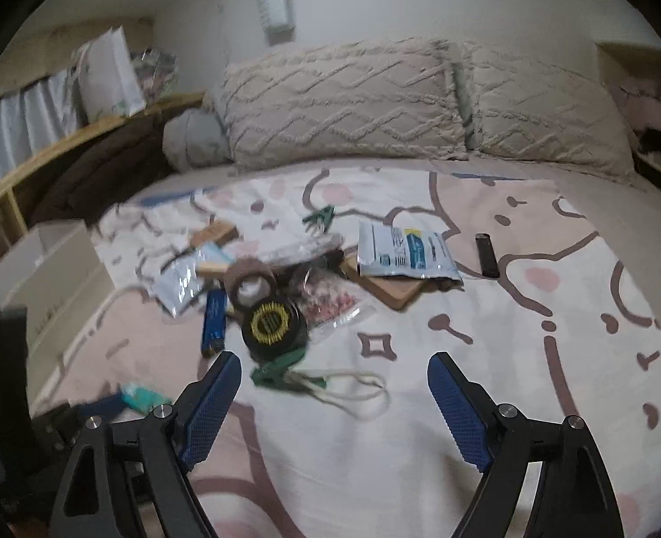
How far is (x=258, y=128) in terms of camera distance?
64.7 cm

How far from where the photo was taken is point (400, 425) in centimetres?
13.3

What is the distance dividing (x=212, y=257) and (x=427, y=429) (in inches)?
11.00

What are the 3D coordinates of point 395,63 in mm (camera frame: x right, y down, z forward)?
(165, -537, 542)

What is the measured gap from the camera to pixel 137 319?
25.1cm

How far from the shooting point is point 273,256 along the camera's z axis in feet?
0.751

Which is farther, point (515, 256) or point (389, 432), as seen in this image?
point (515, 256)

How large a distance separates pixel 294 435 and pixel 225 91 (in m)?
0.859

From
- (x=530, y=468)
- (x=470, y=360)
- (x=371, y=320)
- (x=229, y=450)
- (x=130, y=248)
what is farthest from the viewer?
(x=130, y=248)

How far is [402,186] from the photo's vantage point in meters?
0.363

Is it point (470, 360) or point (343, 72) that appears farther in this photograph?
point (343, 72)

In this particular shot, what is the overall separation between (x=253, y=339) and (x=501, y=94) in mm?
787

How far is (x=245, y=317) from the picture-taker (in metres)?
0.199

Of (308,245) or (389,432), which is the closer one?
(389,432)

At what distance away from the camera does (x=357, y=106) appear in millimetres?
599

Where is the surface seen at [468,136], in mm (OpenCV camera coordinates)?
(374, -367, 609)

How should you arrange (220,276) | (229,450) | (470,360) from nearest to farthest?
(229,450), (470,360), (220,276)

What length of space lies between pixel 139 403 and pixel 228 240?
24.1 centimetres

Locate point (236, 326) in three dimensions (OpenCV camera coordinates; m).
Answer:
(-0.082, 0.049, 0.221)

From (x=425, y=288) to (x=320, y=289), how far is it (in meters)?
0.092

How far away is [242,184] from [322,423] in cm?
40.9

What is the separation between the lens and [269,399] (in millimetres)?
160

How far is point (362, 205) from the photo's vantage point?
1.176 feet
